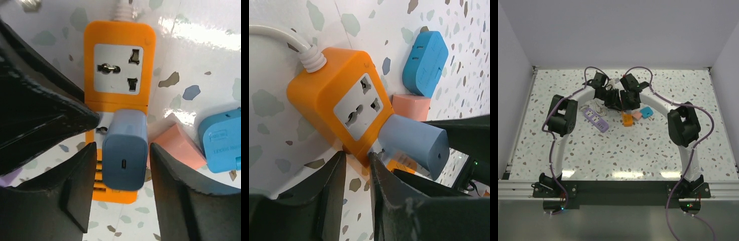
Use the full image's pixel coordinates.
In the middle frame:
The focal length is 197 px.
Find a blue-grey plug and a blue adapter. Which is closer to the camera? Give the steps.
Blue-grey plug: pixel (414, 143), depth: about 13.1 cm
Blue adapter: pixel (424, 62), depth: about 19.9 cm
Compare the depths: 13.1 < 19.9
Answer: blue-grey plug
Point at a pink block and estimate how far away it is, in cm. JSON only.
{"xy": [412, 106], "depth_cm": 18.6}
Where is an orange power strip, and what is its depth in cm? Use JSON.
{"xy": [311, 95], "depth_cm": 10.1}
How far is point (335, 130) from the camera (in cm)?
11.3
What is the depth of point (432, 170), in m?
0.13
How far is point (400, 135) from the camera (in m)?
0.14
